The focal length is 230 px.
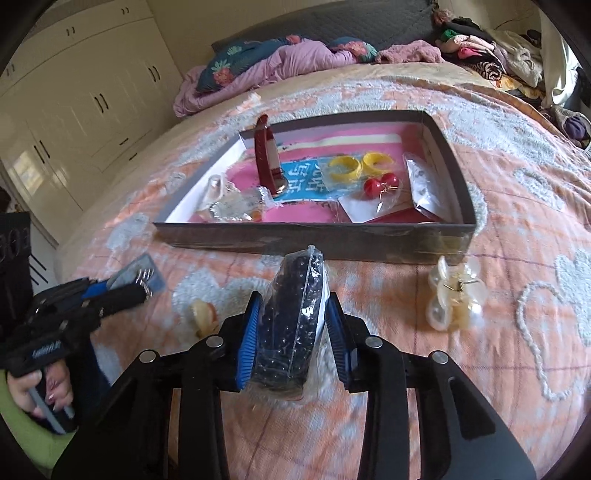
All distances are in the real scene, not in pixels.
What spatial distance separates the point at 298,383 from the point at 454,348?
0.095 m

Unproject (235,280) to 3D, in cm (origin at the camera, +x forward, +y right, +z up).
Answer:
(18.8, -4.9, -3.3)

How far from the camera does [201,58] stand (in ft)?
5.909

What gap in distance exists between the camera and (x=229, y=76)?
3.783 feet

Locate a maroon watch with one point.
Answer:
[268,159]

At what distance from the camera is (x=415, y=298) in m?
0.131

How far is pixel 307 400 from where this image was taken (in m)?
0.112

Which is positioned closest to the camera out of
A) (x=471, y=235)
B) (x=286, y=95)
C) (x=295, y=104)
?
(x=471, y=235)

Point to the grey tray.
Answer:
(315,240)

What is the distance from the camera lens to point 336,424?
96 mm

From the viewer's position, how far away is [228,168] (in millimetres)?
335

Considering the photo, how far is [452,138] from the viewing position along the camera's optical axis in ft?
0.761

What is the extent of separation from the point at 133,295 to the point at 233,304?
0.266ft

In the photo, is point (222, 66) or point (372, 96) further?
point (222, 66)

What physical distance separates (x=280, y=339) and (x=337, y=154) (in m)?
0.241

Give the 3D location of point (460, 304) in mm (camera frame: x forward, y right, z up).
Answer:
(98, 93, -34)

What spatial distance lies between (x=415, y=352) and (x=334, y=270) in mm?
84

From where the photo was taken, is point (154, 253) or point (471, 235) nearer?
point (471, 235)

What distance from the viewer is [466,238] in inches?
4.34
